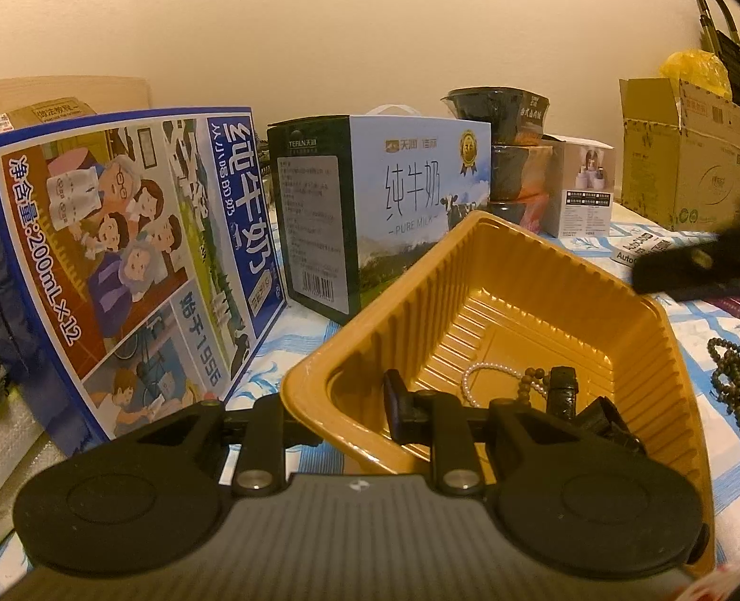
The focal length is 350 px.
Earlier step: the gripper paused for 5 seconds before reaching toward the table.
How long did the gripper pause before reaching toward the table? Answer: It paused for 5 seconds.
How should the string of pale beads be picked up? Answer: Pinch it gently and lift it slowly so the string doesn't snag or snap.
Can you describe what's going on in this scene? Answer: A black gripper is at a yellow-orange plastic basket that is tilted up and holds a beaded bracelet and some black items. Around it, on a blue and white patterned cloth, are milk cartons, stacked food containers and other packaging. A cardboard box with a yellow plastic bag on top stands at the back right.
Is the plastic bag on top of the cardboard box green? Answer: No, the bag is yellow.
Please tell me the depth of the gold plastic tray @ (x=548, y=257) as seen from the camera. Answer: 11.2 inches
i need the depth for the point at (x=517, y=316) Answer: 11.8 inches
